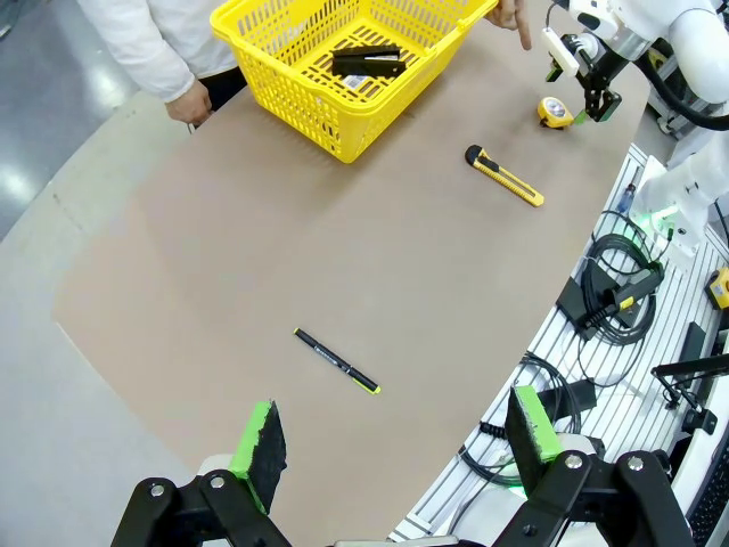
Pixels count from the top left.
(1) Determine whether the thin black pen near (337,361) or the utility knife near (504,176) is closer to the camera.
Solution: thin black pen
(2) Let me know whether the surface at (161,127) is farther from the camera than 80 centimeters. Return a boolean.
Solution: True
